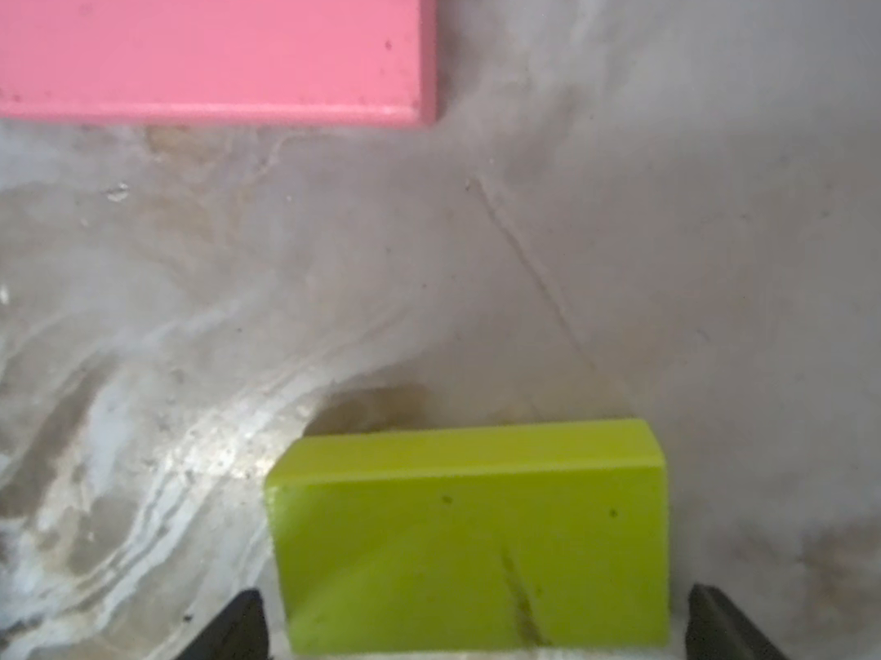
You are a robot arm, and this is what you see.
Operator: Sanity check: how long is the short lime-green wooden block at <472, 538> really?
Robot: About 6.0 cm
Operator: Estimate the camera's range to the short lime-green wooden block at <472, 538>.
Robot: About 8.2 cm
